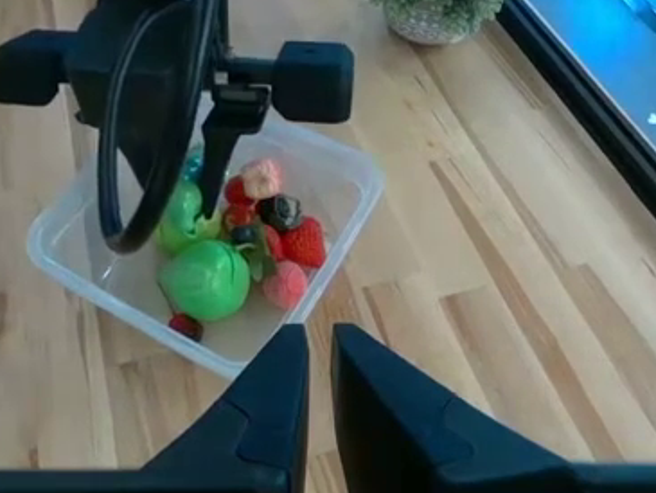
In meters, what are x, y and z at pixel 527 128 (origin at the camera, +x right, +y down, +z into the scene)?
(0.168, -0.101, 0.523)

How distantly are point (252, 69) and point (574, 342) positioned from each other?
0.912 feet

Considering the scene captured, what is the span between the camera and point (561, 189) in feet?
1.592

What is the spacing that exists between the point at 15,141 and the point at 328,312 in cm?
29.6

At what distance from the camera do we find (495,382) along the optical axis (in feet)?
1.269

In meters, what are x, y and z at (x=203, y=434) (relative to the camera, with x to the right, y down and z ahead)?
(-0.014, 0.021, 0.064)

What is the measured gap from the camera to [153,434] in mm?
340

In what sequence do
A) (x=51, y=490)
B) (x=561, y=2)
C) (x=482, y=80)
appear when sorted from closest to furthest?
1. (x=51, y=490)
2. (x=482, y=80)
3. (x=561, y=2)

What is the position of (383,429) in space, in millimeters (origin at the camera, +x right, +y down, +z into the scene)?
(7, 23, 74)

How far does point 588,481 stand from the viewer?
0.124 ft

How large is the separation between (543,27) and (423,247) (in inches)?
11.13

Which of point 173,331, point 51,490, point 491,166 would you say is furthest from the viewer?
point 491,166

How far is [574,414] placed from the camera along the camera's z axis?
381mm

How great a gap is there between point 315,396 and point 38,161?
28.9 centimetres

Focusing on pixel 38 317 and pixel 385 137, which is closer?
pixel 38 317

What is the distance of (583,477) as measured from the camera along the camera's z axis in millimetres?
38

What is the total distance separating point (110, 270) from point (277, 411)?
0.356 meters

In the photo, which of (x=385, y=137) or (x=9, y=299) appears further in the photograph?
(x=385, y=137)

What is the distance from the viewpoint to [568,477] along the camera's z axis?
3.9cm

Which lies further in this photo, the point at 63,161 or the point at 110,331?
the point at 63,161

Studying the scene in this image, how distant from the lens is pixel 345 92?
0.305 meters

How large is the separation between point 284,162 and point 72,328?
0.205m

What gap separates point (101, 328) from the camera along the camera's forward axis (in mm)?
373
